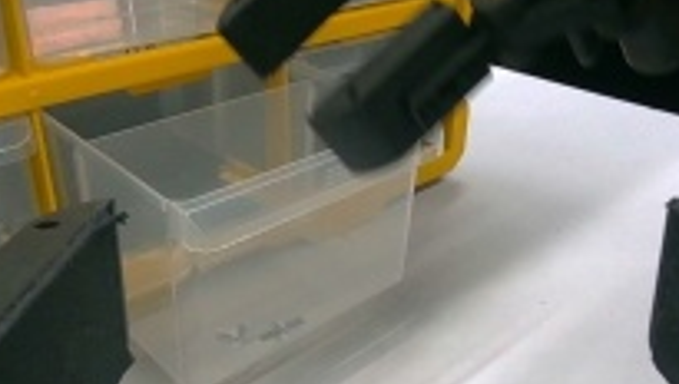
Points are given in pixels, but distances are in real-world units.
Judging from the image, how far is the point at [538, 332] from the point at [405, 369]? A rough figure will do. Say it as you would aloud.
sixty-eight millimetres
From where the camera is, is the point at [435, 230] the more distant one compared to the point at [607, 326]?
yes
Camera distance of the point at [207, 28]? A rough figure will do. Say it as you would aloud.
three hundred fifteen millimetres
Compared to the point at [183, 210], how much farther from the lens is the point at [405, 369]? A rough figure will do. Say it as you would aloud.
ninety-three millimetres
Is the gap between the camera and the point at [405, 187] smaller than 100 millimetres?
no
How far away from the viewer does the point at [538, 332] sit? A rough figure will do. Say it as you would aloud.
three hundred thirty-one millimetres
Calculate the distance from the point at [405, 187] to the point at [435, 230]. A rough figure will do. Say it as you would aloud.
one hundred twenty-five millimetres
